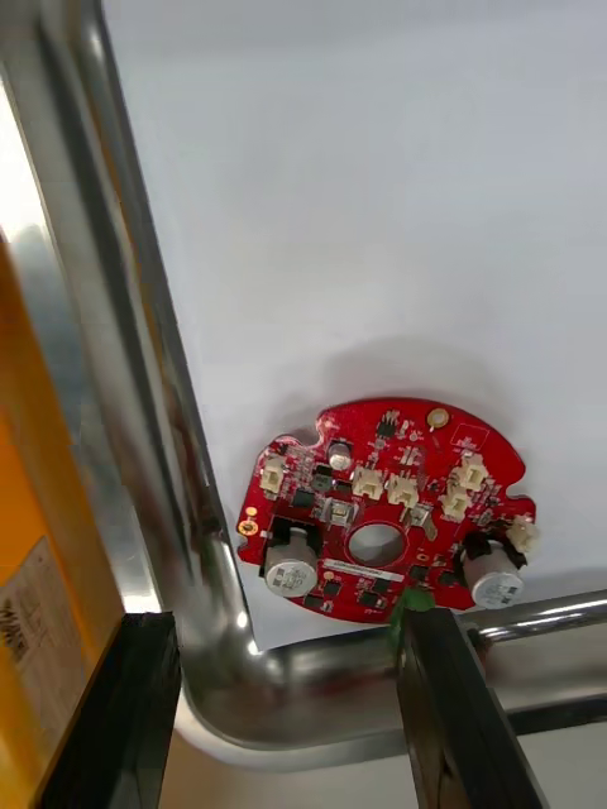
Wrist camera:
the round red circuit board at column 386, row 506 z-depth: 15.5 centimetres.
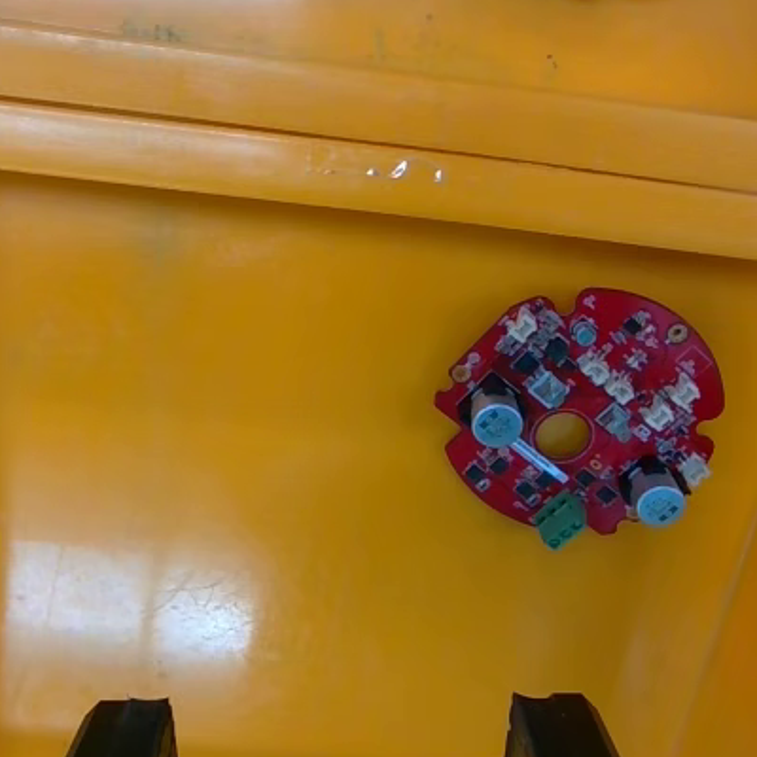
the round red circuit board at column 585, row 415 z-depth: 24.6 centimetres.
